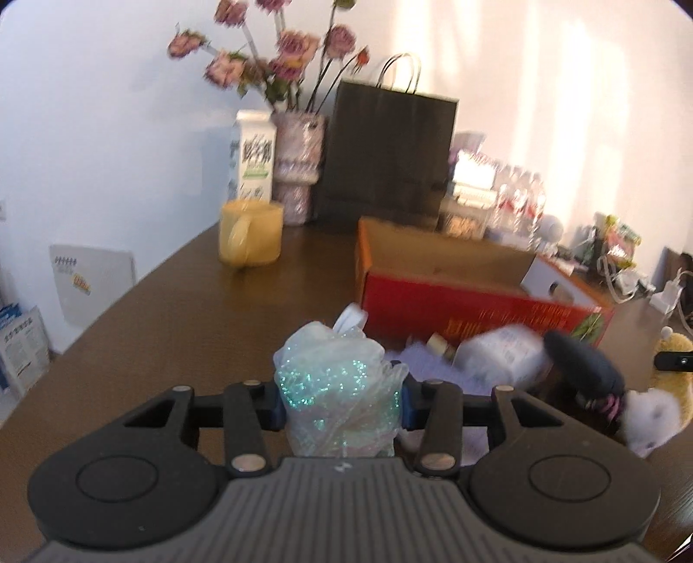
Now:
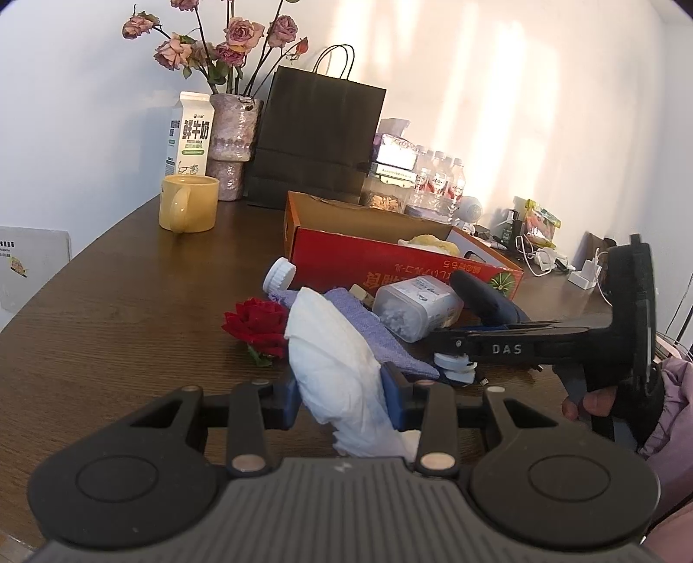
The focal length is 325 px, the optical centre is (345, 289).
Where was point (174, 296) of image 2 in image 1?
[228, 348]
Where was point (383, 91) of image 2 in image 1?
[455, 103]
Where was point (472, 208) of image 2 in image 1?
[553, 228]
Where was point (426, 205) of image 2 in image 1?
[506, 226]
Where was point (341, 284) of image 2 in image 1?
[419, 333]
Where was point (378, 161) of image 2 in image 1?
[454, 181]
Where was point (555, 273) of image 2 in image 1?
[637, 296]
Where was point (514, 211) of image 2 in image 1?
[595, 228]
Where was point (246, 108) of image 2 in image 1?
[310, 126]
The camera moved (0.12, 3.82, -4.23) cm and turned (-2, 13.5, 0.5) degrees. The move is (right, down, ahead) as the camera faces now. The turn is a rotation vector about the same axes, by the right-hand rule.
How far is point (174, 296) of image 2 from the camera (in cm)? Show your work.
Same point in image 1: (228, 348)
Lens distortion: too large to triangulate
Estimated depth ≈ 29.0 cm
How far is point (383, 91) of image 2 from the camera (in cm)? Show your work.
Same point in image 1: (455, 103)
Lens distortion: too large to triangulate
Estimated depth ≈ 62.8 cm
